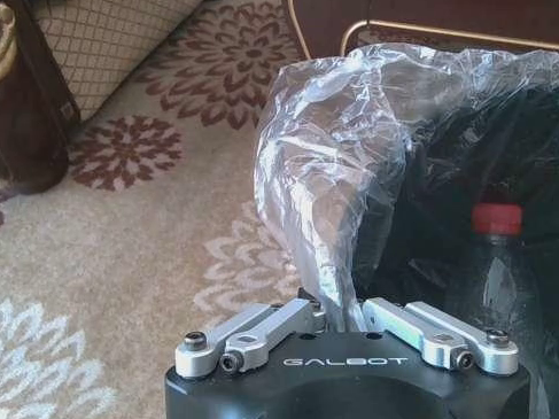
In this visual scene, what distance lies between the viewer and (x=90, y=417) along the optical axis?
23.01 inches

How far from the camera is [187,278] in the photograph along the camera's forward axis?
2.335 feet

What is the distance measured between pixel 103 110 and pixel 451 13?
0.751m

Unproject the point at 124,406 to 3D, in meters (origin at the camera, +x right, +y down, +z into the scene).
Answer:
(-0.194, 0.248, 0.591)

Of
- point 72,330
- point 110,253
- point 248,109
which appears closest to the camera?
point 72,330

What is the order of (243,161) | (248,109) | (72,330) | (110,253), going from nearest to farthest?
(72,330), (110,253), (243,161), (248,109)

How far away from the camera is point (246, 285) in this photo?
2.295 feet

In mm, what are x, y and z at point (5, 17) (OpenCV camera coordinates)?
(-390, -273, 652)

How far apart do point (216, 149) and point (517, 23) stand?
0.574 meters

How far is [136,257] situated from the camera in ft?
2.432

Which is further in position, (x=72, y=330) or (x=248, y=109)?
(x=248, y=109)

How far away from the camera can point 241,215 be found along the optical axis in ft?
2.598

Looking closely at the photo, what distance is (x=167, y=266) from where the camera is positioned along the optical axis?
0.728m

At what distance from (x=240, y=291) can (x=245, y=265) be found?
0.045 m

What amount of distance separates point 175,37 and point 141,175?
511 mm

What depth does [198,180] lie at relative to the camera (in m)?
0.851

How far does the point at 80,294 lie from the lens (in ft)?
2.297

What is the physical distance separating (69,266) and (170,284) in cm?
16.8

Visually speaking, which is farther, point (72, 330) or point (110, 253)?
point (110, 253)

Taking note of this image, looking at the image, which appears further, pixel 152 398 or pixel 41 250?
pixel 41 250

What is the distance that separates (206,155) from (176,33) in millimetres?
497

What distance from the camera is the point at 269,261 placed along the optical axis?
726mm

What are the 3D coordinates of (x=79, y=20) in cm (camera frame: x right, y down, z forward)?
(-35.7, -33.9, 81.3)
